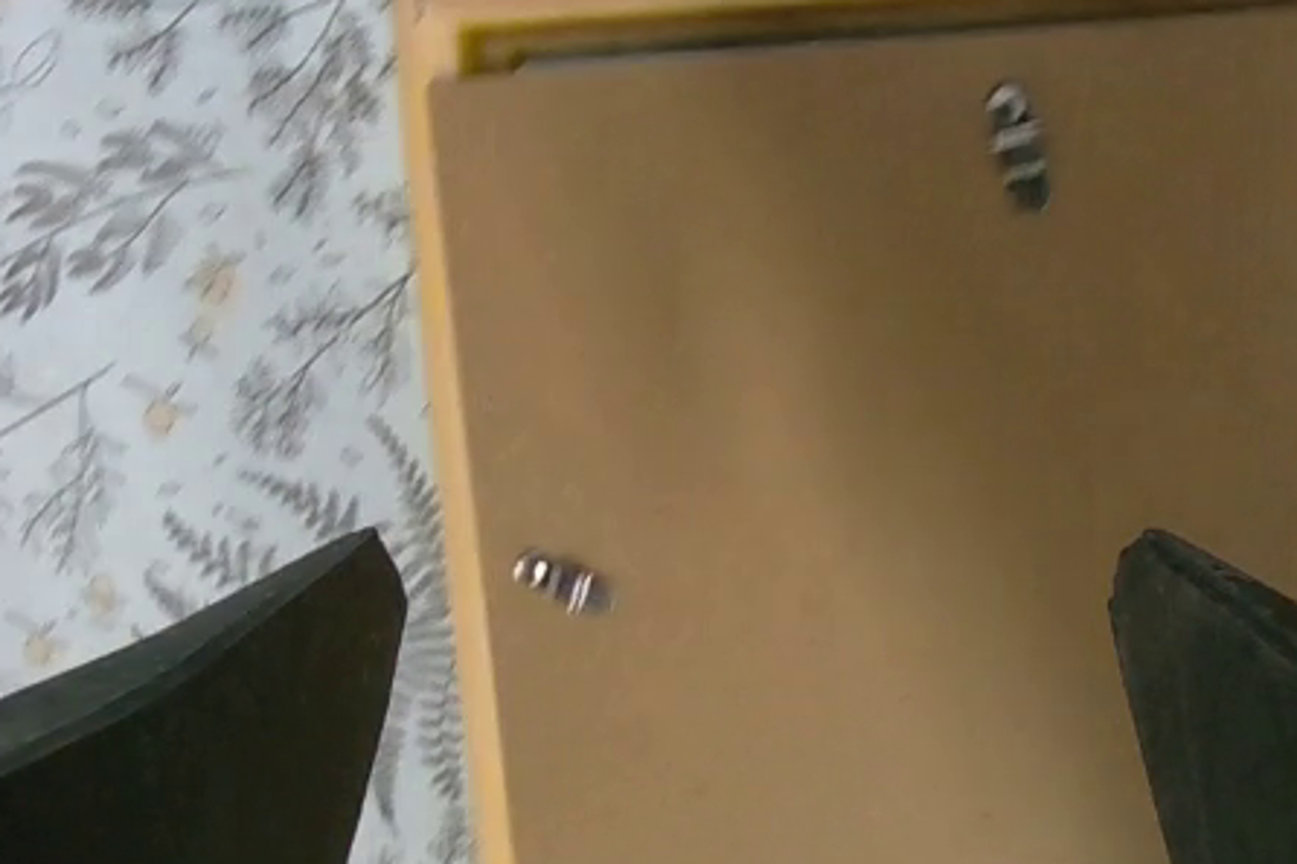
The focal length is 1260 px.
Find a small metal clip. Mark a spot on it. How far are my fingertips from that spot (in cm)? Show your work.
Where the fingertips would meet: at (752, 559), depth ≈ 14.9 cm
Small metal clip: at (562, 580), depth ≈ 27.3 cm
Forward = object depth - fingertip depth = 27.3 - 14.9 = 12.4 cm
Right of the fingertips ≈ -4.2 cm
Down from the fingertips ≈ 2.0 cm
Straight-line distance = √(forward² + right² + down²) = √(12.4² + (-4.2)² + 2.0²) = 13.2 cm
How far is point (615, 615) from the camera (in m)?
0.273
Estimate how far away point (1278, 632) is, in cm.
10.6
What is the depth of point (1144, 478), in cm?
23.7
